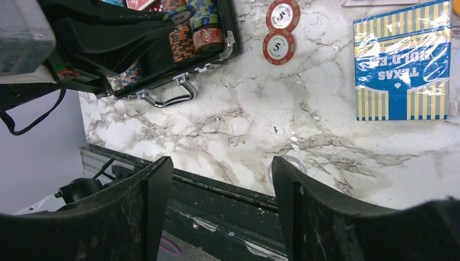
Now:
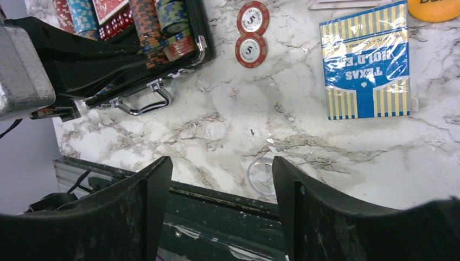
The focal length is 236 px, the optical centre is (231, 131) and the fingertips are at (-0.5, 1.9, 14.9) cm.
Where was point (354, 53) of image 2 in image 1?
[389, 52]
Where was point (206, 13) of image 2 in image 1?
[236, 9]
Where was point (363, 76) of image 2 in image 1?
[397, 76]
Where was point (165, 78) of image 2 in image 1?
[191, 72]
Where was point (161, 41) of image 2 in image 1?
[190, 35]
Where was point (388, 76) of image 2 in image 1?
[425, 77]
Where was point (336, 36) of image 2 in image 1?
[370, 34]
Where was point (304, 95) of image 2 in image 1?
[332, 95]
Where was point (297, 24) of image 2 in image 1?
[329, 22]
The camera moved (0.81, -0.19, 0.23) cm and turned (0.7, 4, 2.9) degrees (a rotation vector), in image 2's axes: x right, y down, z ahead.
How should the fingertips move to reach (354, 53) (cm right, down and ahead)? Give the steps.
In image 1: (389, 52)
Lens distortion: small
Corrected for the turn = (389, 52) rotated by (-0.7, -4, -2.9) degrees = (362, 51)
Disparity in x = 362 − 354 = 8 px, too small to triangulate
Estimated depth ≈ 20.3 cm
Right of the camera ≈ 10.7 cm
Down from the camera ≈ -6.8 cm
Offset = (right, down, depth) − fingertips = (10.7, -6.8, 20.3) − (-0.5, 1.9, 14.9) = (11.2, -8.7, 5.4) cm
Would closing now pinch that exact spot? no
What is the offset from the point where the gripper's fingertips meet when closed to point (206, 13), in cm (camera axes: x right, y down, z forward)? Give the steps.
In image 1: (236, 9)
Lens distortion: small
Corrected for the turn = (236, 9) rotated by (-0.7, -4, -2.9) degrees = (213, 13)
Disparity in x = 213 − 206 = 7 px, too small to triangulate
Estimated depth ≈ 29.6 cm
Right of the camera = (x − centre x) × depth ÷ focal length = (206 − 231) × 29.6 ÷ 236 = -3.1 cm
Down from the camera = (y − centre y) × depth ÷ focal length = (13 − 131) × 29.6 ÷ 236 = -14.8 cm
Offset = (right, down, depth) − fingertips = (-3.1, -14.8, 29.6) − (-0.5, 1.9, 14.9) = (-2.6, -16.7, 14.7) cm
Would closing now pinch that exact spot? no
